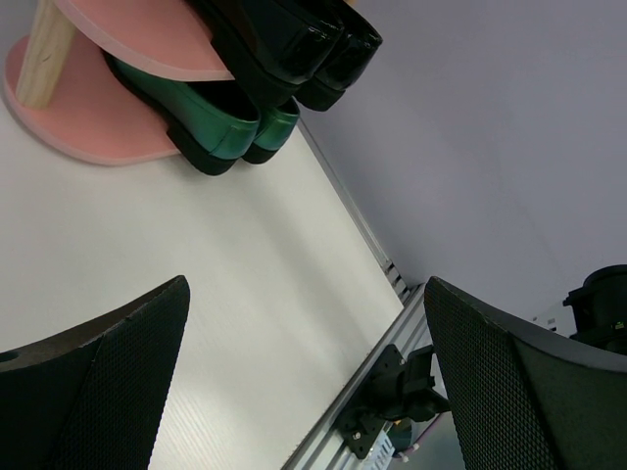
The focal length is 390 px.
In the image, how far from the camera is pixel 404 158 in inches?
30.40

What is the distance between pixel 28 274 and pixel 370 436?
48.8cm

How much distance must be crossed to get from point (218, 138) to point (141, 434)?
420mm

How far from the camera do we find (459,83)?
66.7 centimetres

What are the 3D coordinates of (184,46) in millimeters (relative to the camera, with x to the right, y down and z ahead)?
(-121, -177, 354)

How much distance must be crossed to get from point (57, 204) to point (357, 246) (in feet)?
1.616

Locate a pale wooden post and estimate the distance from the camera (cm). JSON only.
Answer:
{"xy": [44, 54], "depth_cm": 35.0}

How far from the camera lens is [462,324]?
113 millimetres

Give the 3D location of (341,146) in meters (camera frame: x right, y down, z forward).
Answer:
(0.058, -0.197, 0.835)

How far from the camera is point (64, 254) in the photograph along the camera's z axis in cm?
39.7

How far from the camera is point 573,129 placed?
1.975 ft

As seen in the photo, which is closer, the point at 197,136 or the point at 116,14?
the point at 116,14

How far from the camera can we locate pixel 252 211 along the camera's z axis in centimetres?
59.4

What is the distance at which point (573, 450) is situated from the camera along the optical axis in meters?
0.070

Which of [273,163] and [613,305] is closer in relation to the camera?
[613,305]

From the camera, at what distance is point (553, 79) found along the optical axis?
59.3 centimetres

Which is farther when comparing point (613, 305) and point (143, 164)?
point (143, 164)

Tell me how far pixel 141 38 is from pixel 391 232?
63.4 cm
